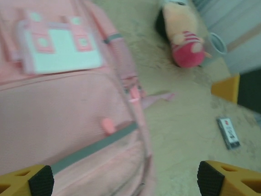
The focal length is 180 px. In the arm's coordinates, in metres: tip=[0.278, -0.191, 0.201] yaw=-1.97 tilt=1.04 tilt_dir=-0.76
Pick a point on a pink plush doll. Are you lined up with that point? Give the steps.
Pink plush doll: pixel (185, 39)
Going straight down, the gripper lands at: (72, 184)
Gap right in the image ≈ 0.241 m
Gap up in the image ≈ 0.338 m
Image right, in the arm's axes = (cos(yaw), sin(yaw)) = (cos(-1.97), sin(-1.97)) = (-0.389, -0.921)
Image up, in the arm's axes = (-sin(yaw), cos(yaw)) = (0.921, -0.389)
Move = gap right × image right + gap up × image up = 0.241 × (-0.389, -0.921) + 0.338 × (0.921, -0.389) = (0.218, -0.353) m
New position = tip + move = (0.278, -0.191) + (0.218, -0.353) = (0.496, -0.544) m
Distance to move = √(0.218² + (-0.353)²) = 0.415 m
Lined up (within 0.02 m)? 0.415 ≥ 0.02, so no
